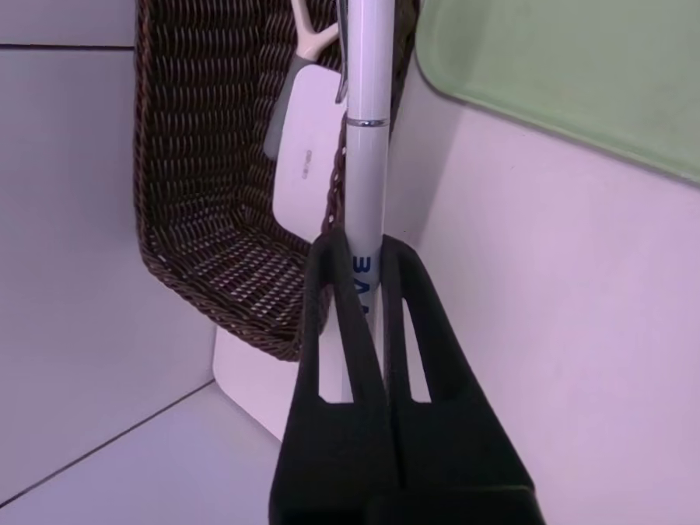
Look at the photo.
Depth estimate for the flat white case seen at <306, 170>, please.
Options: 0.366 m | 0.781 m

0.366 m

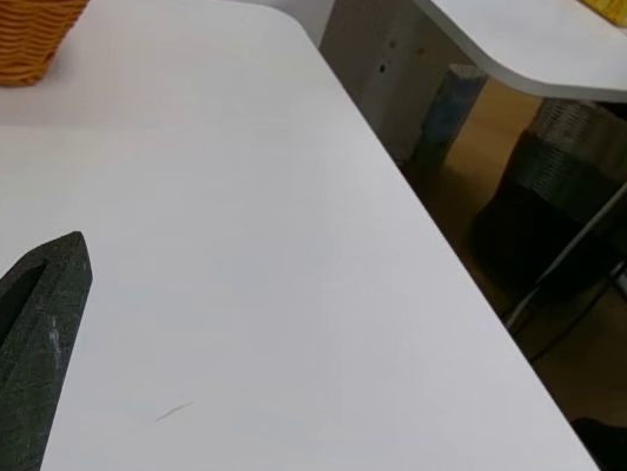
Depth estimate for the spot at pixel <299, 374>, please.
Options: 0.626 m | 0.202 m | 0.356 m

0.356 m

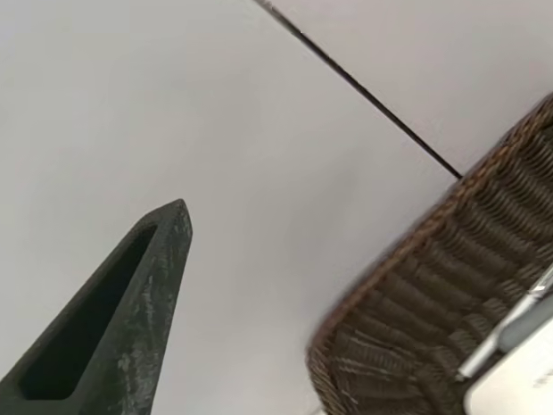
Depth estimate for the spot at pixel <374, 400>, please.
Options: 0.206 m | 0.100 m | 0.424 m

0.424 m

